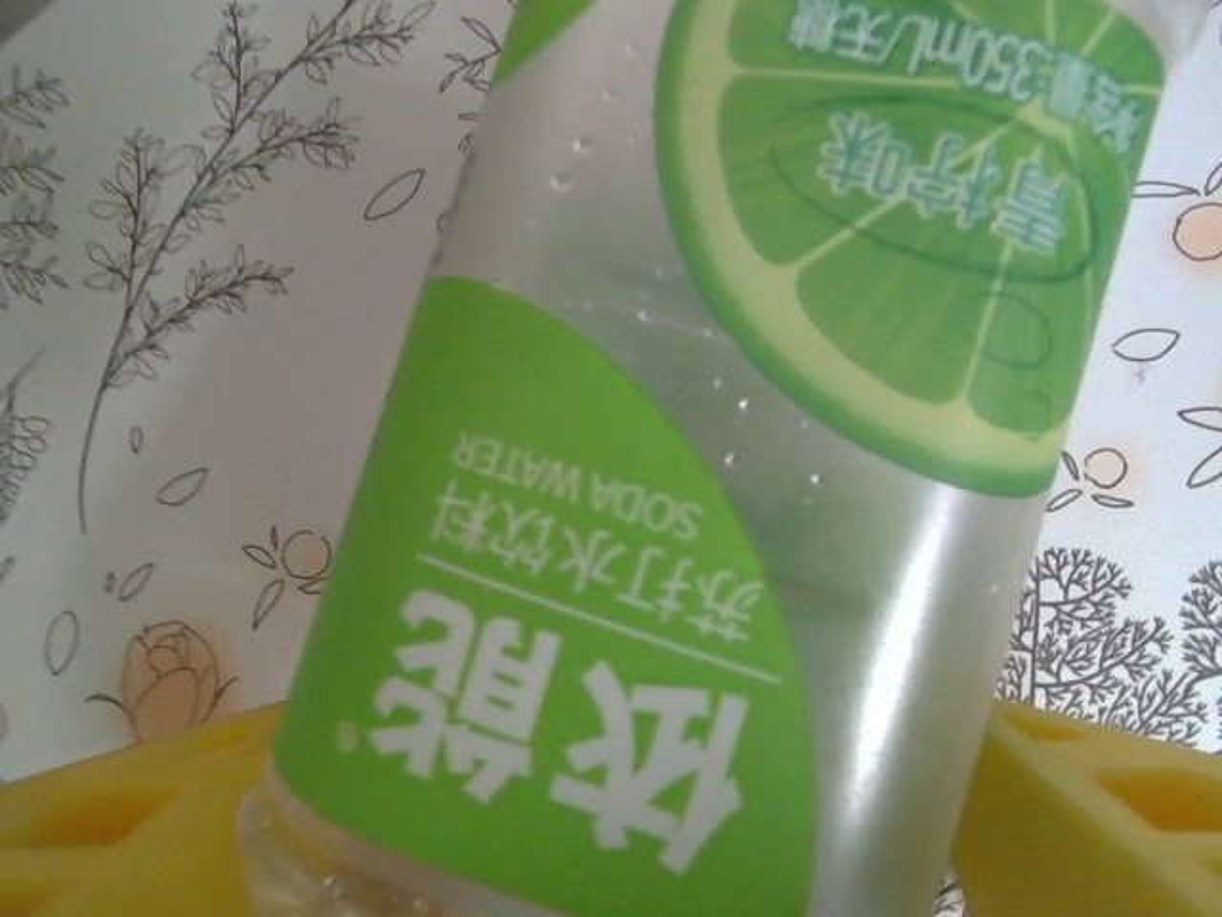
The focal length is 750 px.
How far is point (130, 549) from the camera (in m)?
0.116
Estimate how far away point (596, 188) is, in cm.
5.4
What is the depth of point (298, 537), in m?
0.113
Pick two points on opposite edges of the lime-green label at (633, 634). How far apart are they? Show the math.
Actual size ≈ 3.6 cm
Endpoints: (345, 540), (804, 691)
Size in the image = √((804 − 345)² + (691 − 540)²) = 483 px
